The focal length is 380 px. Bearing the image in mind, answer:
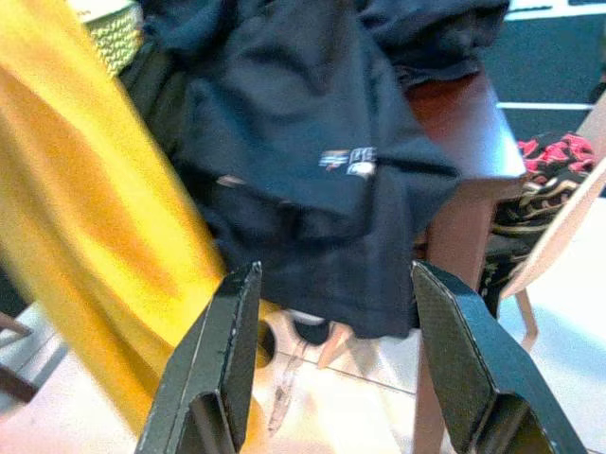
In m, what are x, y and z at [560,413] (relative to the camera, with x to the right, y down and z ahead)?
(0.046, 0.034, 0.068)

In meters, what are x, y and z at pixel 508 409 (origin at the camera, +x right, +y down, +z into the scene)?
(0.037, 0.033, 0.068)

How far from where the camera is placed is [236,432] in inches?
2.84

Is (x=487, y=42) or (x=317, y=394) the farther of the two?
(x=317, y=394)

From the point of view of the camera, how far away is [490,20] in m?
0.310

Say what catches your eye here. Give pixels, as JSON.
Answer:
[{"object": "dark clothes", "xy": [312, 162]}]

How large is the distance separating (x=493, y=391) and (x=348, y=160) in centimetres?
16.9

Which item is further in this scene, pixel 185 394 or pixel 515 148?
pixel 515 148

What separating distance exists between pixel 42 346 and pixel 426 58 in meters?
1.280

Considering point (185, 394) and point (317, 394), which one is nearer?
point (185, 394)

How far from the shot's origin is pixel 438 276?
0.324ft

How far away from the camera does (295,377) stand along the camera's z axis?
0.893 meters

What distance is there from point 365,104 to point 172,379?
19.7 cm

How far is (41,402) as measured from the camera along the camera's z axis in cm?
97.4

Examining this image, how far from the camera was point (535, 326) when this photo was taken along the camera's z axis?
2.721 feet

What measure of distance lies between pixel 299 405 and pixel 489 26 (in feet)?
2.585

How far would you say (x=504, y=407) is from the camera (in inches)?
2.66

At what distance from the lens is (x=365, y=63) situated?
239 millimetres
